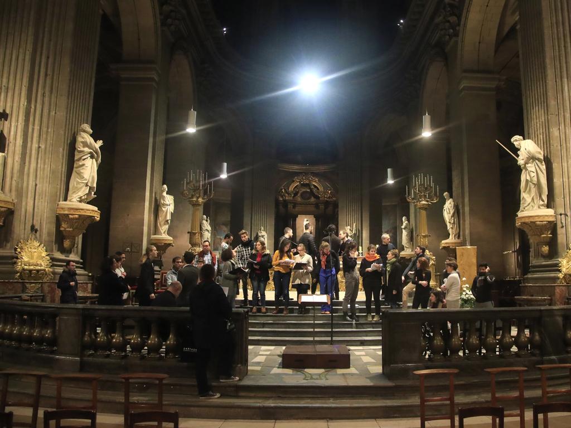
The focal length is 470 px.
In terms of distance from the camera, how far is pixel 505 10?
14.4 metres

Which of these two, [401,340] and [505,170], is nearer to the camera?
[401,340]

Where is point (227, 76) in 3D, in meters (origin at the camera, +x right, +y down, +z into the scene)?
(-2.74, -6.49, 22.20)

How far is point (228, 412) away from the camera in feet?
15.6

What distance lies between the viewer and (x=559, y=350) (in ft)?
18.8

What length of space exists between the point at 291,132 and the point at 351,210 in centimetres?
625

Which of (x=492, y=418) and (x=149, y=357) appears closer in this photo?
(x=492, y=418)

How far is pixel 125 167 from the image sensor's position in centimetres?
1364

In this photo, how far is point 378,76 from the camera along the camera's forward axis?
75.0 ft

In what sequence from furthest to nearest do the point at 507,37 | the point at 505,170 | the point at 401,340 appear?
the point at 505,170, the point at 507,37, the point at 401,340

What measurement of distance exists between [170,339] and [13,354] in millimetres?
2079

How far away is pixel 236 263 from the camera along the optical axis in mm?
8430

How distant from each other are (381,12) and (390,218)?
10.9 metres

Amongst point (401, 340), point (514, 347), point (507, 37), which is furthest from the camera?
point (507, 37)

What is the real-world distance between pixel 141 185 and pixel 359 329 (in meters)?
7.76

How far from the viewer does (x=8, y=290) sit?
782 cm

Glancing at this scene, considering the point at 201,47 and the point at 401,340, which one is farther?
the point at 201,47

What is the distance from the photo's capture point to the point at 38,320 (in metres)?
5.74

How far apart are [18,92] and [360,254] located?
15050 millimetres

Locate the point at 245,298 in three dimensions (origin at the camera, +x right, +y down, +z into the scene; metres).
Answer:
(-0.86, 1.83, 10.14)

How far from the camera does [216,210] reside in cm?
2603

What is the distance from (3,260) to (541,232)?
10022 millimetres

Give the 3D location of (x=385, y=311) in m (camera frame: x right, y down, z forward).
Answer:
(1.21, 1.18, 5.69)
